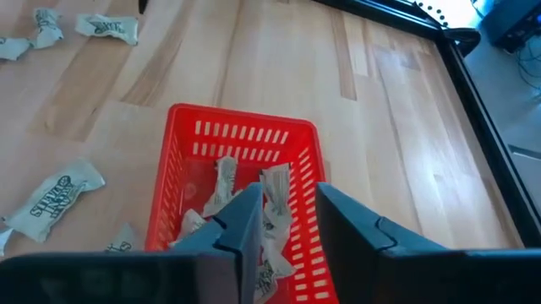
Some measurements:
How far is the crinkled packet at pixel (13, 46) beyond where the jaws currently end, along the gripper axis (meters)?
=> 0.159 m
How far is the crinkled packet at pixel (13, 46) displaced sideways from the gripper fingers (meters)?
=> 0.233 m left
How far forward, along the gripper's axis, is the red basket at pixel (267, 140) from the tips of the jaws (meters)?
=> 0.121 m
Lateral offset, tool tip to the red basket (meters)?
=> 0.012 m left
